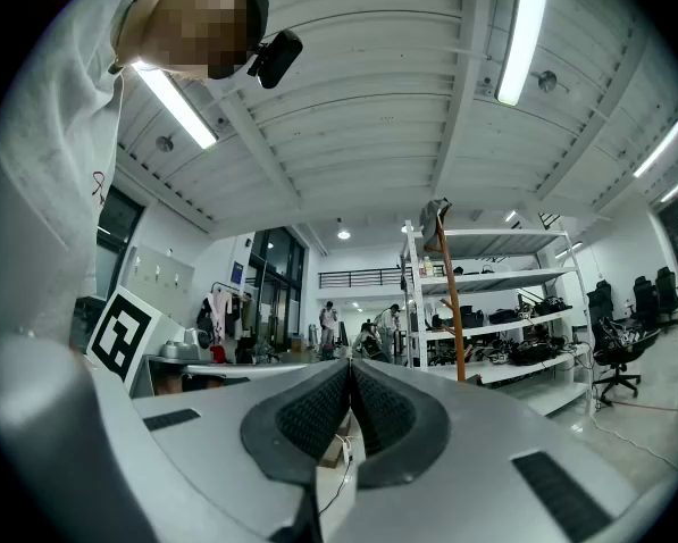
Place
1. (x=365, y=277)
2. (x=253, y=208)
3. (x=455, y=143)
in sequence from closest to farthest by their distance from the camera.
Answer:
(x=455, y=143) → (x=253, y=208) → (x=365, y=277)

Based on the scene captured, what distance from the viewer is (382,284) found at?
6.082 metres

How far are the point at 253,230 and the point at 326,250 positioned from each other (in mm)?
4251

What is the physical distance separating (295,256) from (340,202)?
4498 millimetres

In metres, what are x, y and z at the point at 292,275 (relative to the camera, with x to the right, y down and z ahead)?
(-1.676, 0.142, 6.093)

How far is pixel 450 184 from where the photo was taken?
6.370 feet

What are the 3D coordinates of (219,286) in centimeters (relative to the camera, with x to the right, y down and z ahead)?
(-217.0, 26.9, 280.1)

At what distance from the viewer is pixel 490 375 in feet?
2.967

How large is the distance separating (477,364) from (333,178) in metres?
2.685

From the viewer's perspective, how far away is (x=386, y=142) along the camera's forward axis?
5.044 feet

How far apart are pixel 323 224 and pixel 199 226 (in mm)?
3869

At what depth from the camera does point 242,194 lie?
2.253 metres

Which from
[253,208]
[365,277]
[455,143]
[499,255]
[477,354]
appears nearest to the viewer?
[455,143]

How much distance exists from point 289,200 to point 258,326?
136.28 inches

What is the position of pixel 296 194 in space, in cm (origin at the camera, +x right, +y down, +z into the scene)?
(-60.4, -108.7, 230.8)

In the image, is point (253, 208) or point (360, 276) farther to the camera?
point (360, 276)

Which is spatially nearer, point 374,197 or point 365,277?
point 374,197

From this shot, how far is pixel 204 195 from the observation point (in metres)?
2.183

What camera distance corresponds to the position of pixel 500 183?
67.32 inches

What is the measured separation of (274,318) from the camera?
4997 mm

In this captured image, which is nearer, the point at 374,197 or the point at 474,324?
the point at 374,197

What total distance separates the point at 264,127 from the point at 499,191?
10.485 feet

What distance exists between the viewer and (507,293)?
309.1 centimetres
